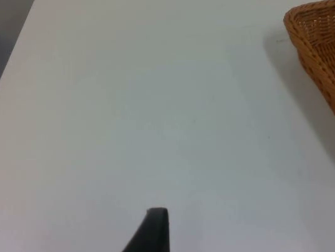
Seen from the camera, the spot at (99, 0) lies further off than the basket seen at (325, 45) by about 15.0 centimeters.
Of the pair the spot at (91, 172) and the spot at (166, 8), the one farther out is the spot at (166, 8).
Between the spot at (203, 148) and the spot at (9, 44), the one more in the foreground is the spot at (203, 148).
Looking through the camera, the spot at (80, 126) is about 52.0 centimeters away.
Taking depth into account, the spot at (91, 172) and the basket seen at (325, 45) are 39.1 centimeters apart.
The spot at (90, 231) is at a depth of 41.8 centimeters.
